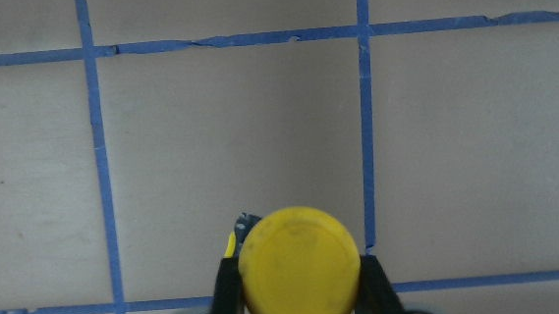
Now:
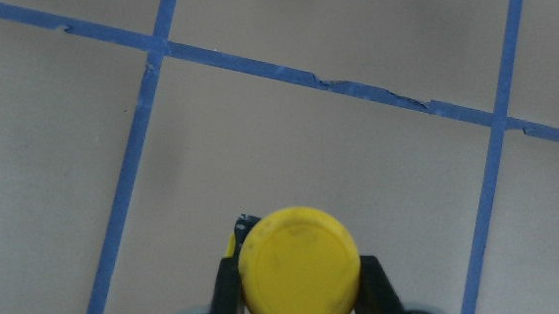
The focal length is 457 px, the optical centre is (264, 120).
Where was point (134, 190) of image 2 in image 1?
[374, 136]
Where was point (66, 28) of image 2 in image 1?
[297, 38]
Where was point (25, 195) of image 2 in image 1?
[303, 159]
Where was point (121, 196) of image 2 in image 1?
[366, 142]
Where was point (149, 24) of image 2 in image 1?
[353, 15]
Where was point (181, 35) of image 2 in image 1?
[378, 17]
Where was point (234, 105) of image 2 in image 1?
[429, 57]
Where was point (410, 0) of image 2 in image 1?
out of view
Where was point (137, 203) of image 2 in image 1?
[378, 144]
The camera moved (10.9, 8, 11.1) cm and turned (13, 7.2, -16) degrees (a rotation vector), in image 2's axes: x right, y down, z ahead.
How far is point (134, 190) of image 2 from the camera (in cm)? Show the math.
Match in image 1: (374, 136)
Lens distortion: small
With the camera's turn undone = (374, 136) rotated by (-13, -7.2, 16) degrees = (295, 263)
Parallax in x = 295 - 134 = 161 px
Pixels from centre = 295 - 264 = 31 px
Depth = (focal length * move right - pixels from centre * move ahead) / parallax = (457 * 10.9 - 31 * 11.1) / 161 = (4981.3 - 344.1) / 161 = 4637.2 / 161 = 28.8 cm
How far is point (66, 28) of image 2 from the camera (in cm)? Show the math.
Match in image 1: (297, 38)
Lens distortion: small
With the camera's turn undone = (297, 38) rotated by (-13, -7.2, 16) degrees = (247, 146)
Parallax in x = 247 - 66 = 181 px
Pixels from centre = 247 - 264 = -17 px
Depth = (focal length * move right - pixels from centre * move ahead) / parallax = (457 * 10.9 - (-17) * 11.1) / 181 = (4981.3 - (-188.7)) / 181 = 5170 / 181 = 28.6 cm
